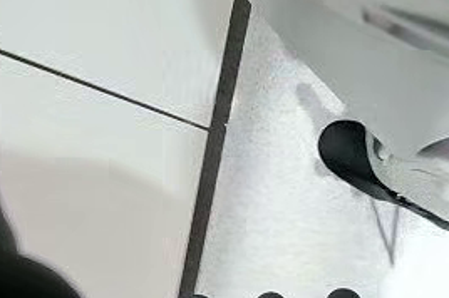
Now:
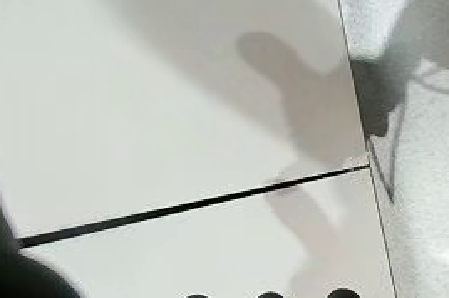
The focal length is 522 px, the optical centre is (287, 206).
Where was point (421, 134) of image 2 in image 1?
[275, 126]
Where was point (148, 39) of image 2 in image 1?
out of view
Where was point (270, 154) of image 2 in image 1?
[23, 16]
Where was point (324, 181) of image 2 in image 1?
[117, 100]
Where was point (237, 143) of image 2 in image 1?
out of view
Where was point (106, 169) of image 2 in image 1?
out of view
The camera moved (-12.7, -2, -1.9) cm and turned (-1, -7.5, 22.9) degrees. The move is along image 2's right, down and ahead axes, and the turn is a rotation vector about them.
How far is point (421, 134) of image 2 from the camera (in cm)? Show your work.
Same point in image 1: (275, 126)
Lens distortion: small
Without the rotation = (275, 126) rotated by (1, 7.5, -22.9) degrees = (310, 114)
Shift in x = 310 - 421 = -111 px
Pixels from centre = 310 - 287 = 23 px
Depth = (focal length · move right - pixels from centre · move ahead) / shift = (522 · (-12.7) - 23 · (-1.9)) / (-111) = (-6629.4 - (-43.7)) / (-111) = -6585.7 / (-111) = 59.3 cm
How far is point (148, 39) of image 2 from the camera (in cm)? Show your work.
Same point in image 1: out of view, so can't triangulate
Depth by eye ≈ 23.0 cm
